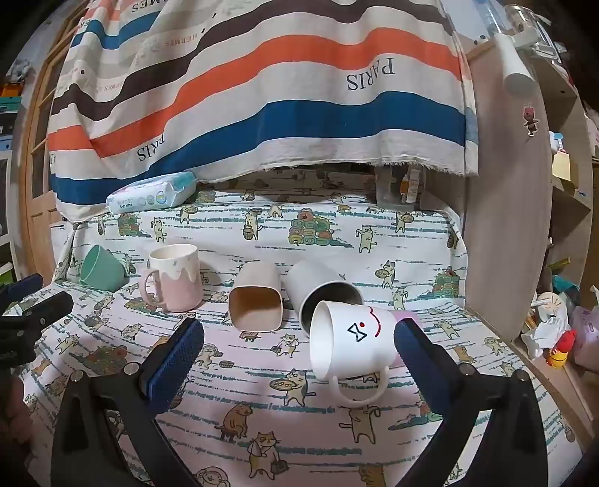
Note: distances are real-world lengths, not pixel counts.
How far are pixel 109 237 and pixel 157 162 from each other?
8.52 inches

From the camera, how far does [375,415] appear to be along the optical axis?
16.3 centimetres

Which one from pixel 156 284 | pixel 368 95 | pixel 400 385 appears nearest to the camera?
pixel 400 385

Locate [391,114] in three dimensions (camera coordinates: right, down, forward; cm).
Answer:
(13.7, -20.6, 27.9)

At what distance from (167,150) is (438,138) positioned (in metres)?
0.547

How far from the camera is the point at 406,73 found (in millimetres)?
246

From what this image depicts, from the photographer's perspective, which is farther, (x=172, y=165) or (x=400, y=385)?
(x=172, y=165)

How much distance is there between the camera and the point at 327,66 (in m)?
0.301

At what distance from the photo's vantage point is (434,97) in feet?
0.847

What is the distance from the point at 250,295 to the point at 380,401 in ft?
0.766

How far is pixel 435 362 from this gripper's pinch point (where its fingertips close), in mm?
79

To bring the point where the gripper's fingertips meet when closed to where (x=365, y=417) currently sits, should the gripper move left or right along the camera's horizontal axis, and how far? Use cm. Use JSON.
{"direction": "right", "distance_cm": 5.9}

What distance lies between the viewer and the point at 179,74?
366 mm

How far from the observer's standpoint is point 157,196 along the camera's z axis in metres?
0.377

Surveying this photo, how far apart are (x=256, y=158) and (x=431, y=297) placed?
42.7 centimetres

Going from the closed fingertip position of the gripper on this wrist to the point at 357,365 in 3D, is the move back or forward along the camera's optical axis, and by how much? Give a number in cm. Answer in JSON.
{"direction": "forward", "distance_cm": 5.1}

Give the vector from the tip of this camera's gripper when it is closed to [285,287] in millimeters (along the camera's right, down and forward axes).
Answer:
(-21, 14, 204)

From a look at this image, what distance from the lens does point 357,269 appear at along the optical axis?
0.406 m

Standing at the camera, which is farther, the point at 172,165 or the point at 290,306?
the point at 172,165

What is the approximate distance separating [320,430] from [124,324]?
310 mm

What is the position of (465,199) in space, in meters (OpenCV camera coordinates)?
(0.326, -0.104, 0.357)

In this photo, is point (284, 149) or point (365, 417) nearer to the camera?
point (365, 417)

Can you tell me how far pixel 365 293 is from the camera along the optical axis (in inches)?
15.96

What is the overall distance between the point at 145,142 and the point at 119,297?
0.371 meters

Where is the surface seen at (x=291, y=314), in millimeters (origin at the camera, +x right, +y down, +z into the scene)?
(-11, 91, 332)

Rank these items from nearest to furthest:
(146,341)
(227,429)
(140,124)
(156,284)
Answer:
(227,429) < (146,341) < (156,284) < (140,124)

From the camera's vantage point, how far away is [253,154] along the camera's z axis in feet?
1.262
